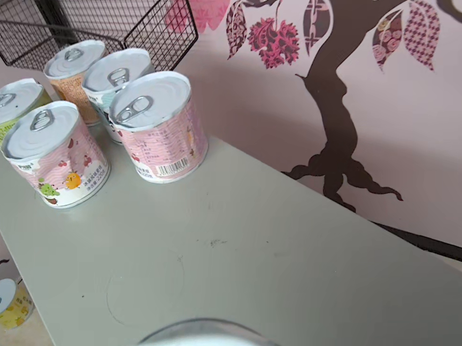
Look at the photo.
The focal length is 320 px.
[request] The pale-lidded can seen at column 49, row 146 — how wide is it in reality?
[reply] Around 0.067 m, I'd say.
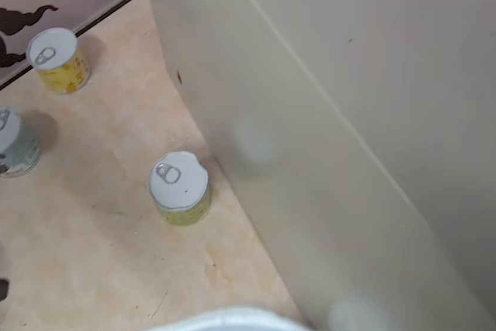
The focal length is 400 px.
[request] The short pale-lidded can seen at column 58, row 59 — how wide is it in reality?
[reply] Around 0.067 m, I'd say.
